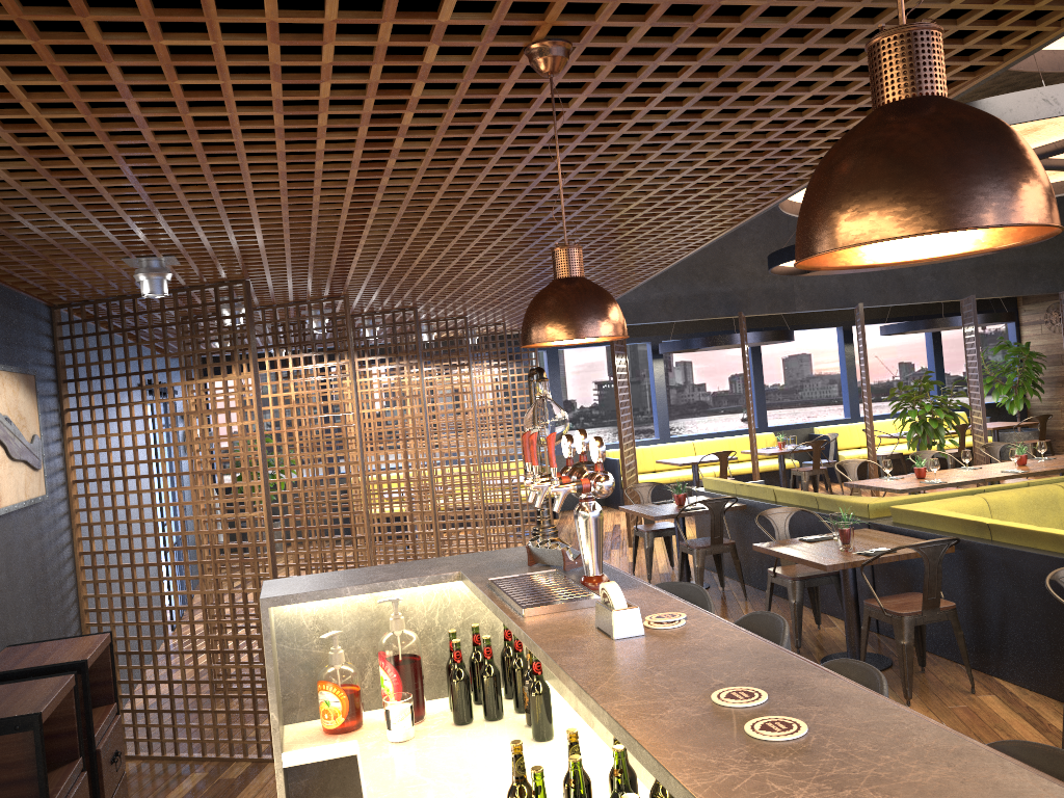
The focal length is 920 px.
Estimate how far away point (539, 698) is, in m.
2.59
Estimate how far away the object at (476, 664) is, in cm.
298.5
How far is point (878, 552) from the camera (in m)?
5.64
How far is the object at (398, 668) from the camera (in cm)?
287.0
